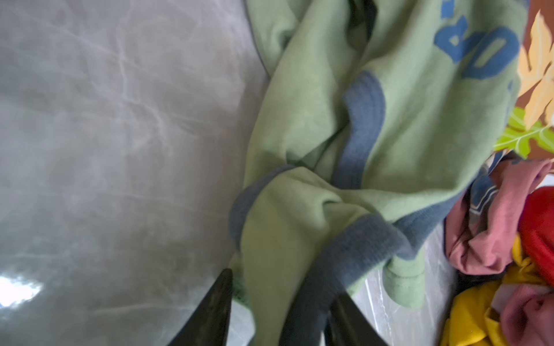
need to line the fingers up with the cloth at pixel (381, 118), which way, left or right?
Right
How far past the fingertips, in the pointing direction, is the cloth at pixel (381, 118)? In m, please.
0.036 m
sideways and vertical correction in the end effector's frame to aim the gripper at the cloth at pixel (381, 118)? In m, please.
Right 0.054 m, up 0.066 m
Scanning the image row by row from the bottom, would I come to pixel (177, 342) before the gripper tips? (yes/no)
Yes
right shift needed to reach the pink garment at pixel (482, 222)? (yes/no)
Yes
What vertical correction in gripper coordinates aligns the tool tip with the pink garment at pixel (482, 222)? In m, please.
Down 0.074 m
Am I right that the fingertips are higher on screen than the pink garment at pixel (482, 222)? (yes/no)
No
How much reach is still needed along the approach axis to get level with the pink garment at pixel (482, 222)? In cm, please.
12.4 cm
